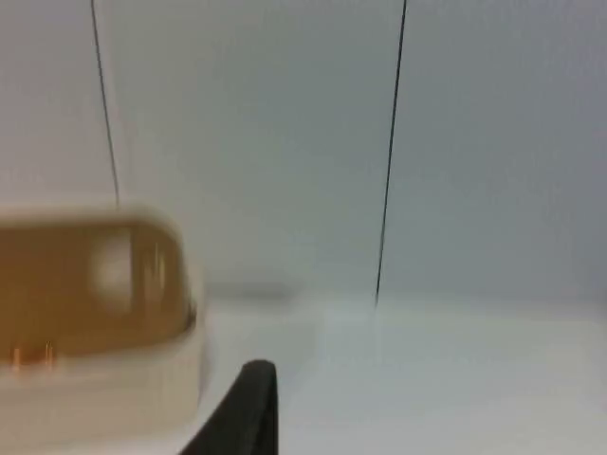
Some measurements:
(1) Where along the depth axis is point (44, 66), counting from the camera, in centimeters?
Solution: 77.6 centimeters
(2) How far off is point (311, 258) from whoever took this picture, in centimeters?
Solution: 90.9 centimeters
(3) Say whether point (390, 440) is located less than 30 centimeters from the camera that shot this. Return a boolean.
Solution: false
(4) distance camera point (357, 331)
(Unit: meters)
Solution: 0.856 meters
